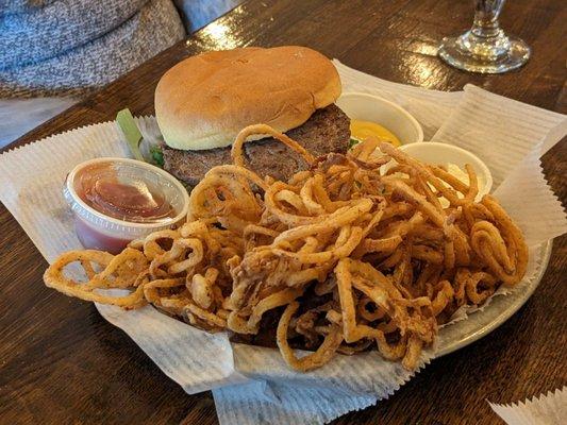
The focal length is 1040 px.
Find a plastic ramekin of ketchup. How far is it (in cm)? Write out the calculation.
Position in the image: (122, 202)
Endpoints: (67, 202), (188, 200)
Size in pixels = sqrt((188 - 67)^2 + (202 - 200)^2) = 121 px
Real size ≈ 6.7 cm
Depth = focal length * real size / size in pixels = 1040 * 6.7 / 121 = 57.6 cm
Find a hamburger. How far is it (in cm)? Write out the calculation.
Position in the image: (249, 101)
Endpoints: (157, 120), (338, 95)
Size in pixels = sqrt((338 - 157)^2 + (120 - 95)^2) = 183 px
Real size ≈ 10.8 cm
Depth = focal length * real size / size in pixels = 1040 * 10.8 / 183 = 61.4 cm
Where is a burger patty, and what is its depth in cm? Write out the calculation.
Position in the image: (269, 149)
Endpoints: (167, 170), (348, 132)
Size in pixels = sqrt((348 - 167)^2 + (170 - 132)^2) = 185 px
Real size ≈ 10.9 cm
Depth = focal length * real size / size in pixels = 1040 * 10.9 / 185 = 61.3 cm
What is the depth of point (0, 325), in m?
0.528
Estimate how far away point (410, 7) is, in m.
0.841
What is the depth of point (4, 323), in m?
0.529
